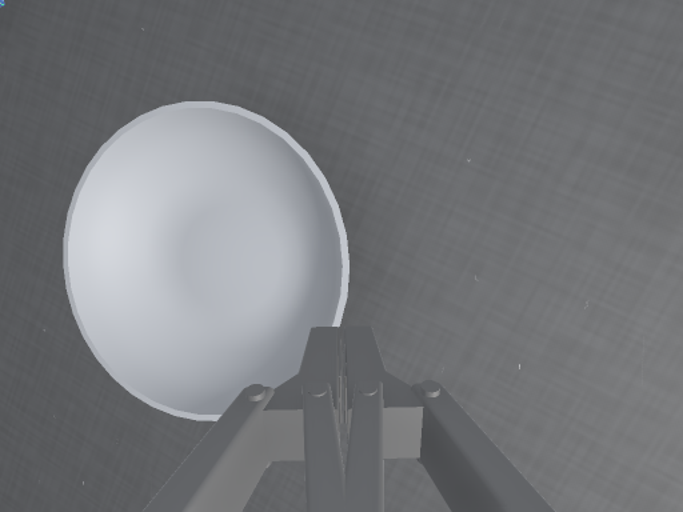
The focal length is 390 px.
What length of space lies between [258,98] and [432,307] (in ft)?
0.458

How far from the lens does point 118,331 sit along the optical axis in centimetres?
20.5

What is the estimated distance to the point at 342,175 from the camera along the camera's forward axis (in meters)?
0.198

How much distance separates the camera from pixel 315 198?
18.1cm

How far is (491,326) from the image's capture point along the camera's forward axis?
186 mm

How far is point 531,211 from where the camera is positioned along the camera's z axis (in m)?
0.179

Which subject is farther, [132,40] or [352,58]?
[132,40]

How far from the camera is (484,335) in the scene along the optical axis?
0.187 meters

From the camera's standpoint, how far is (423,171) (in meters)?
0.189

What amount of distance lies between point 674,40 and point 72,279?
29.1 cm

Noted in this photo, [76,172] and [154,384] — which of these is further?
[76,172]

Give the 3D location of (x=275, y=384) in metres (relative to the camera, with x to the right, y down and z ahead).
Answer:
(-0.031, 0.060, 0.183)

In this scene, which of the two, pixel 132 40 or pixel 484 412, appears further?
pixel 132 40

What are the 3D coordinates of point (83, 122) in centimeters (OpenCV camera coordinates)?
(-15.2, -7.9, 23.2)

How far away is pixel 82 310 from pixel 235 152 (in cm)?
11.0

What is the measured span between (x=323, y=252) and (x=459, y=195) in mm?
70

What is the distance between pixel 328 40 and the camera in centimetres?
19.6
